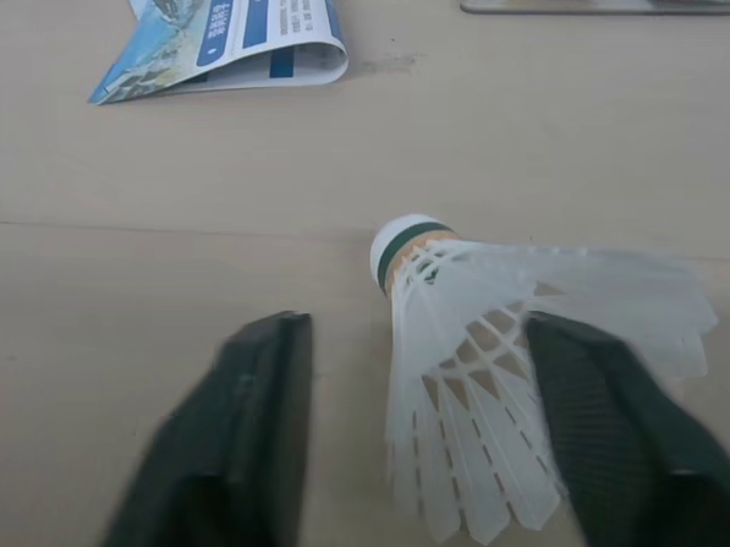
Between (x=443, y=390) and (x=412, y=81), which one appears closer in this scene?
(x=443, y=390)

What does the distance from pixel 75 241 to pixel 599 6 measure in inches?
13.01

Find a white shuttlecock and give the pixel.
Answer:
(468, 315)

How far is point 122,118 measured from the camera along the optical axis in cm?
22.9

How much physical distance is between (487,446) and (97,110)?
23.8 centimetres

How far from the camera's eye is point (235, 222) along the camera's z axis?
16.7cm

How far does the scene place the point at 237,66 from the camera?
25.5 cm

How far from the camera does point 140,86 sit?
24.4cm

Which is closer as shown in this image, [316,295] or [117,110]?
[316,295]

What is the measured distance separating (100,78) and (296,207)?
0.17m

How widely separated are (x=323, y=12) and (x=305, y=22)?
1.8 cm

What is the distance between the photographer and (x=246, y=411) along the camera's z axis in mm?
63

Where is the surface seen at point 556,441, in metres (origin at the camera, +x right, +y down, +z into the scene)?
(0.034, 0.030, 0.084)

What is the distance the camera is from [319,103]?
233 mm

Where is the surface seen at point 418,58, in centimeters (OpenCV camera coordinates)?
(3.0, -11.9, 26.5)

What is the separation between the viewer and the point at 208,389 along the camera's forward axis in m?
0.07

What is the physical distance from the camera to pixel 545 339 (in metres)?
0.09
